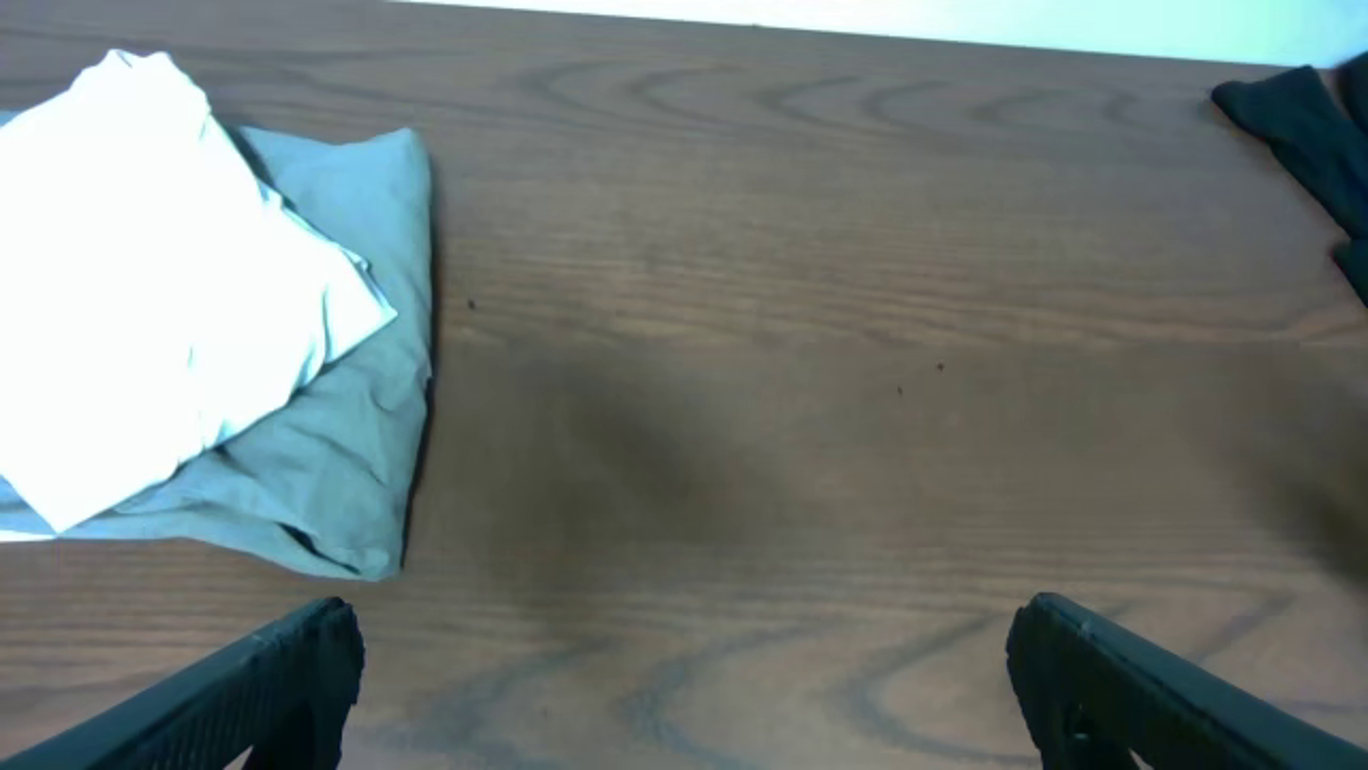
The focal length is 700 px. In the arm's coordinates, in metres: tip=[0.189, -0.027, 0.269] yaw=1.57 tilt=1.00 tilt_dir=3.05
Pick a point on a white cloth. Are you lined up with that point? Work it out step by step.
White cloth: pixel (182, 300)
Spot straight below the gripper: (605, 747)
Offset right in the picture ≈ -0.219 m
Offset up in the picture ≈ 0.182 m
Picture right, in the arm's axes = (cos(yaw), sin(yaw)) = (cos(1.57), sin(1.57)) = (0.001, 1.000)
Picture up, in the arm's axes = (-sin(yaw), cos(yaw)) = (-1.000, 0.001)
Move = offset right × picture right + offset up × picture up = -0.219 × (0.001, 1.000) + 0.182 × (-1.000, 0.001) = (-0.182, -0.219) m
New position = tip + move = (0.189, -0.027) + (-0.182, -0.219) = (0.007, -0.246) m
Length of the move = √((-0.182)² + (-0.219)²) = 0.285 m
Lined up (within 0.02 m)? 0.285 ≥ 0.02, so no
